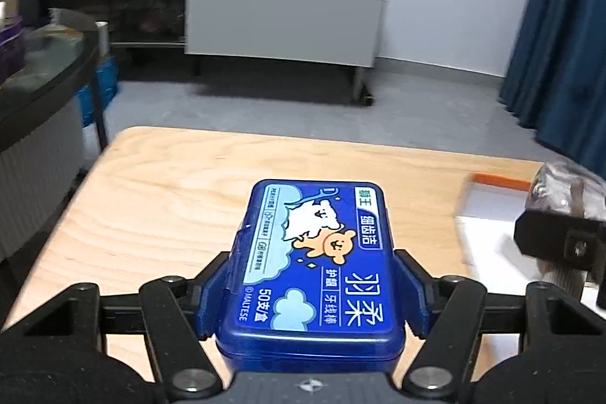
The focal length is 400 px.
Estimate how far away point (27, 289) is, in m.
0.234
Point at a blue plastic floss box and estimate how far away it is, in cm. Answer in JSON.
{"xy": [310, 299], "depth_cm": 12.1}
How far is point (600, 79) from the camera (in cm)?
113.8
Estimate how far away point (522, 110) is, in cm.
151.5
